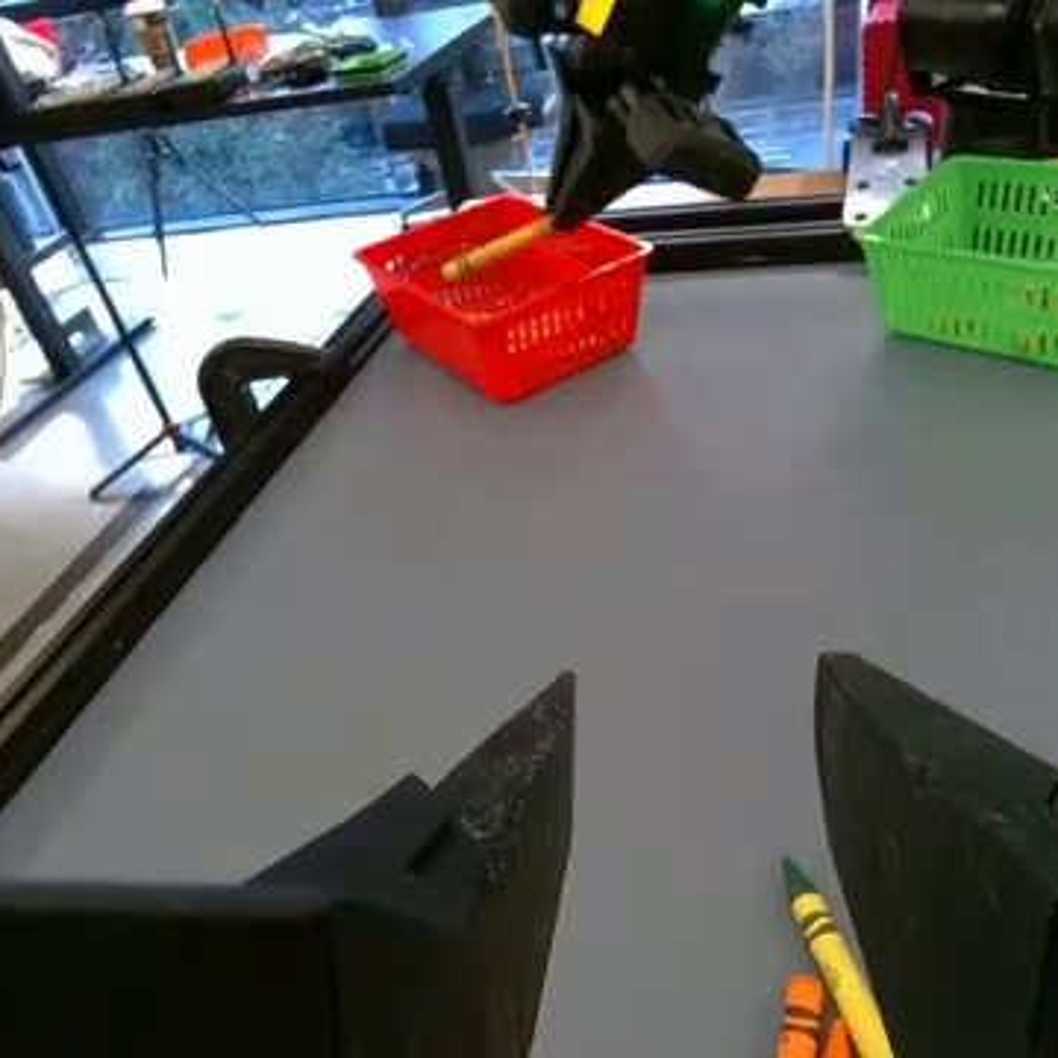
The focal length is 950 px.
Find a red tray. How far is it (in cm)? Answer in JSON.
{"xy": [515, 324], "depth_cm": 47.6}
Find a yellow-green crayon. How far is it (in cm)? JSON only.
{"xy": [809, 912], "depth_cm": 24.9}
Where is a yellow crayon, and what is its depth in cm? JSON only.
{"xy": [504, 251], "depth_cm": 58.2}
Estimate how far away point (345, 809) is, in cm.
30.7
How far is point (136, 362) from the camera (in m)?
2.60
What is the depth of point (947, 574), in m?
0.35
